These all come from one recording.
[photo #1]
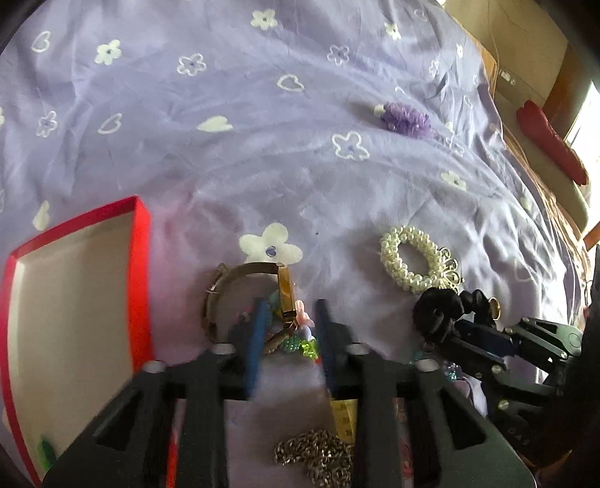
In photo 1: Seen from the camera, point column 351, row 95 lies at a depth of 0.283 m.
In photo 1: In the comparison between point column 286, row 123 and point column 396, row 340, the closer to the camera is point column 396, row 340.
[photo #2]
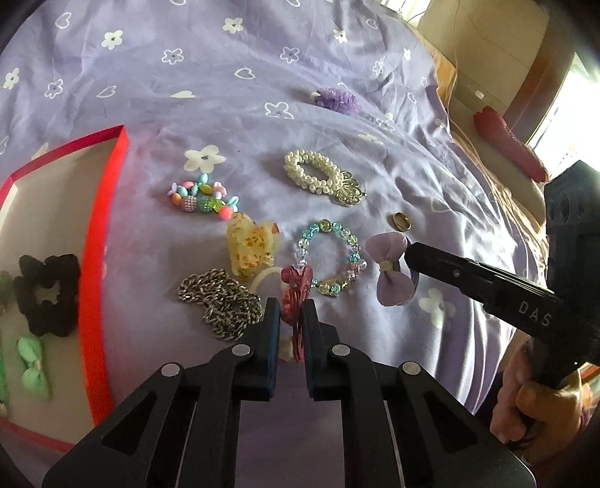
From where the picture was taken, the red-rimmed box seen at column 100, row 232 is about 0.127 m away.
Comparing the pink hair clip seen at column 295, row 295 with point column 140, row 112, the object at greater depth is point column 140, row 112.
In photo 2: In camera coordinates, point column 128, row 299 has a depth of 0.121 m.
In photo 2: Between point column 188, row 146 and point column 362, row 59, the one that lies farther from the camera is point column 362, row 59.
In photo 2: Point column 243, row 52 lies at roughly 0.336 m from the camera.
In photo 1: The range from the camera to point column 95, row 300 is 0.126 m.
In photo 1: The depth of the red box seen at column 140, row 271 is 0.128 m.
